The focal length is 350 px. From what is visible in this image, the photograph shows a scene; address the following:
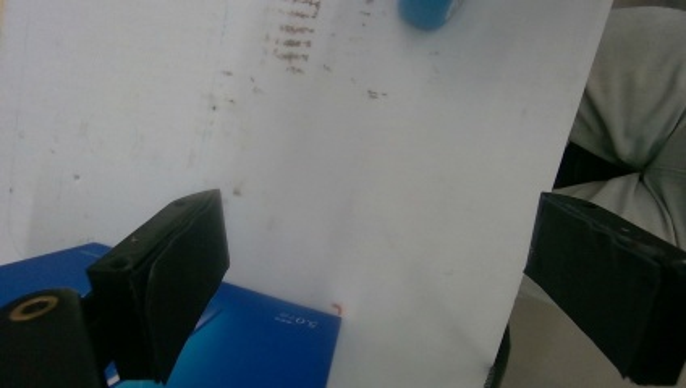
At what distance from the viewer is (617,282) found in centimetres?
6.6

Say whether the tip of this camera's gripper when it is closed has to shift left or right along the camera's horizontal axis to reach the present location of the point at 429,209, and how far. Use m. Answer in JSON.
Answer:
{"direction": "right", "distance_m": 0.063}

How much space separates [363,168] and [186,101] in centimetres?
16.6

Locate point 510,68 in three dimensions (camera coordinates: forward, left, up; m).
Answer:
(0.279, -0.135, 0.100)

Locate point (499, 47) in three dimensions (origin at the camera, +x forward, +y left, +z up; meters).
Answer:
(0.278, -0.126, 0.117)

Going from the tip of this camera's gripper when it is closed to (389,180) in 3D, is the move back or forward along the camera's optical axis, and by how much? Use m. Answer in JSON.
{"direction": "forward", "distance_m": 0.184}

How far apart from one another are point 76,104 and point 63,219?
10.8 cm

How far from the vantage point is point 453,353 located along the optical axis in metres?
0.305

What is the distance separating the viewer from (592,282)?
0.235ft

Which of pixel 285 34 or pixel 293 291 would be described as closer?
pixel 285 34

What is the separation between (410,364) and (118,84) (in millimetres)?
360

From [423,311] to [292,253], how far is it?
12.5 cm

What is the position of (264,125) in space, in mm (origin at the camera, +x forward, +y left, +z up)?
(302, 66, 59)

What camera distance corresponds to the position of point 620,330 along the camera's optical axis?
2.58 inches

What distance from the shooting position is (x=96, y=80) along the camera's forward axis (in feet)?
1.024

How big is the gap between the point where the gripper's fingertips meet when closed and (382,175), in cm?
18.7

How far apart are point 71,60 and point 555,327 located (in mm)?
1134

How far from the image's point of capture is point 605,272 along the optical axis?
0.068m

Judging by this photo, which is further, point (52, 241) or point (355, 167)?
point (52, 241)

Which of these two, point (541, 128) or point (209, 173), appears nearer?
point (541, 128)

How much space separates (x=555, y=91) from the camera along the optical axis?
27.8 centimetres

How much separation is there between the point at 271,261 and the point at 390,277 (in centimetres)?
10.7

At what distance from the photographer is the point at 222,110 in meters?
0.304

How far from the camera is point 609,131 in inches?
16.54

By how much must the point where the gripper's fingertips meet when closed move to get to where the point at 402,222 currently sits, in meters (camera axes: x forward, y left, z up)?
(0.186, -0.041, -0.018)
